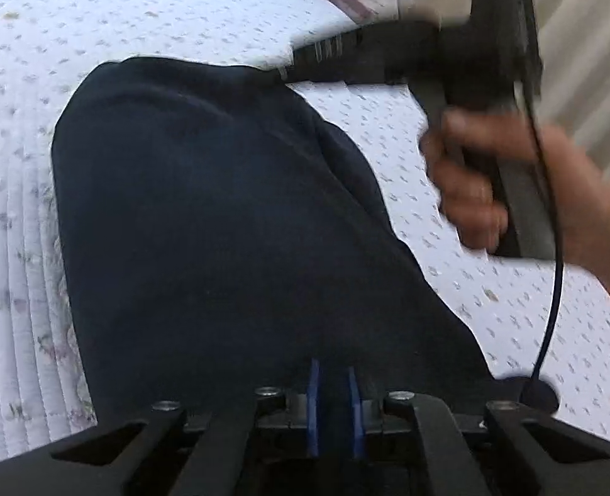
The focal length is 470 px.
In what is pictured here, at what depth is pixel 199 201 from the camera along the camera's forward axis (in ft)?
0.616

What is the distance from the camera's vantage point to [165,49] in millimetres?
518

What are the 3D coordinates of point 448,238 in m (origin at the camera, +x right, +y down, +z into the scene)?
(0.163, -0.011, 0.517)

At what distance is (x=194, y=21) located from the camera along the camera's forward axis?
64.5 cm

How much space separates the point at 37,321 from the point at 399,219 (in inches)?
14.39

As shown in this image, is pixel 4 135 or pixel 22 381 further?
pixel 4 135

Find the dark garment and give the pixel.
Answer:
(220, 241)

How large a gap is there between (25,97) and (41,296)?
19.5 cm

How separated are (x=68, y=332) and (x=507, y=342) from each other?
37.8cm

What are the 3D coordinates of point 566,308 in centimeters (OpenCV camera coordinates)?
(35.7, 8.1, 57.0)

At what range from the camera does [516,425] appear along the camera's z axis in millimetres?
81

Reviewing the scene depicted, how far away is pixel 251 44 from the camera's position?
68.6 centimetres

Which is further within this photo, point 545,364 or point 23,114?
point 545,364

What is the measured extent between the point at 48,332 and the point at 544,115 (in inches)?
60.66

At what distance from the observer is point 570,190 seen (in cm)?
22.0

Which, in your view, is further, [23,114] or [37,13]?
[37,13]

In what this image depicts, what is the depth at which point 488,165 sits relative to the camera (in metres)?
0.222

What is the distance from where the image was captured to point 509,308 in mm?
473
